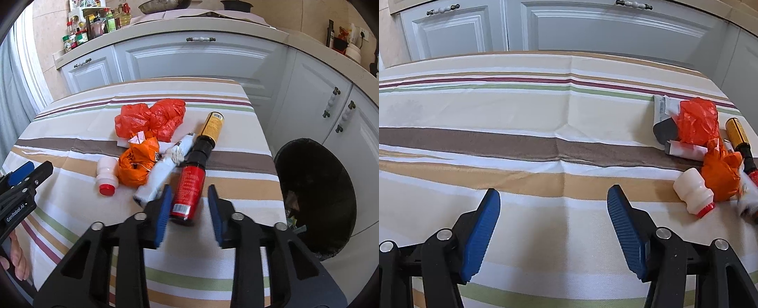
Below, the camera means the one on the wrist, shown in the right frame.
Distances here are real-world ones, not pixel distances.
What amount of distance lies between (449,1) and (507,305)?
0.730 m

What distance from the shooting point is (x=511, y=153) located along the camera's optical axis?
0.190m

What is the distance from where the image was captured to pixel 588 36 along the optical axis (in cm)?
60.2

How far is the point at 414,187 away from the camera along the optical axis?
0.152 metres

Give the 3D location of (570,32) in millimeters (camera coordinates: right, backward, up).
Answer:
(12, -590, 375)

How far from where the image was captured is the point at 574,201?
16.1 cm

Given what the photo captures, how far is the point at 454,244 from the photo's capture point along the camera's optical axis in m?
0.070

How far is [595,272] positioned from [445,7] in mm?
736

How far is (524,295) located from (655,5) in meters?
0.747

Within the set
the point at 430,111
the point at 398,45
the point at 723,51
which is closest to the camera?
the point at 430,111

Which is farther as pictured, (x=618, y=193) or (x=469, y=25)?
(x=469, y=25)

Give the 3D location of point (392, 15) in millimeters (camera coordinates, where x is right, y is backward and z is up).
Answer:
(-601, -425, 467)

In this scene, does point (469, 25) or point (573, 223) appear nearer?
point (573, 223)

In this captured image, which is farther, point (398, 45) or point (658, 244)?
point (398, 45)

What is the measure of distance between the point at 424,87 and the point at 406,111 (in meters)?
0.067

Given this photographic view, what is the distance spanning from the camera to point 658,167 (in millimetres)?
188

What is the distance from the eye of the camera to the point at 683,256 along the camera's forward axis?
0.065 metres

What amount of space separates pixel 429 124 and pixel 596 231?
0.703 feet

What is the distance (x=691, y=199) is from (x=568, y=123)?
0.470 feet

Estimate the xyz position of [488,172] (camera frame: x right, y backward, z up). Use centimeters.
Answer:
(-6.8, -17.3, -1.6)

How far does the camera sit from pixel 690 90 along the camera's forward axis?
30.2 centimetres

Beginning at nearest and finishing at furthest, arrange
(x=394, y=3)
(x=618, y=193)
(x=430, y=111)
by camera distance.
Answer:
(x=618, y=193) → (x=430, y=111) → (x=394, y=3)

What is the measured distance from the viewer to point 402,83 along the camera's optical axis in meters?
0.285
